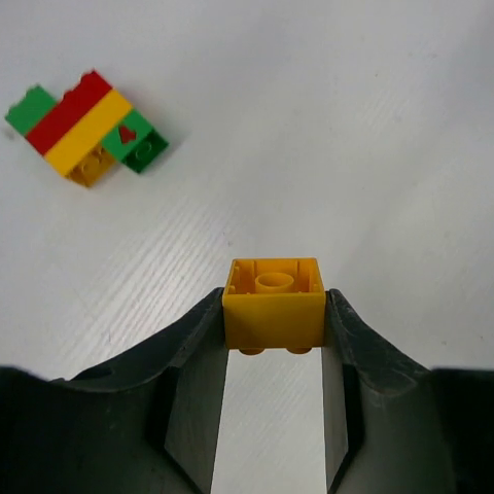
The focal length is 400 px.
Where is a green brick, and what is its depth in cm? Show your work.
Location: (36, 103)
Edge pixels: (12, 126), (46, 92)
Size in the image = √((46 - 12)² + (126 - 92)²) = 48 px
True size ≈ 3.1 cm
Distance = focal length · true size / size in the image = 400 · 3.1 / 48 = 25.8 cm
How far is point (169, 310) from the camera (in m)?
0.271
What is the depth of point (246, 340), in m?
0.124
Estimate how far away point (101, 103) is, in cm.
25.3
